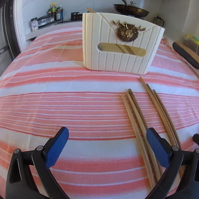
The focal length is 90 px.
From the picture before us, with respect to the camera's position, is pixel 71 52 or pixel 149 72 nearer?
pixel 149 72

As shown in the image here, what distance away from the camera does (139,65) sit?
0.182m

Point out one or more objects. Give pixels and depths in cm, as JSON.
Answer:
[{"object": "white holder", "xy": [116, 45], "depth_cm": 15.1}, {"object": "chopsticks", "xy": [140, 122], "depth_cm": 12.7}]

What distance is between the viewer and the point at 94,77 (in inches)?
7.30

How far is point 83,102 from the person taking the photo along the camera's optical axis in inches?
5.91

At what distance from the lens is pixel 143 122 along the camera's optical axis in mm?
129

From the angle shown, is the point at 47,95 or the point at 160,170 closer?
the point at 160,170

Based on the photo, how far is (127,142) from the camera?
0.114 meters

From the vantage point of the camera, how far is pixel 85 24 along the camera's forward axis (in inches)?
4.97

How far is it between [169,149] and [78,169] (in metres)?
0.104

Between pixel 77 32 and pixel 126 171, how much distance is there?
0.565m

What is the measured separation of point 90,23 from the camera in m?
0.120

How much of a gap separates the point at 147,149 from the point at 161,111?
0.074 meters

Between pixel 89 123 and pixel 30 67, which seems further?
pixel 30 67

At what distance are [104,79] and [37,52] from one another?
0.986 feet

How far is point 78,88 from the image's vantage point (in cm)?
16.6

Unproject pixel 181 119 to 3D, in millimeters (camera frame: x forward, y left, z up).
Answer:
(133, -165, -40)

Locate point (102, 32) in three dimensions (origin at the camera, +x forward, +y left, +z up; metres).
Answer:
(0.132, -0.003, 0.114)
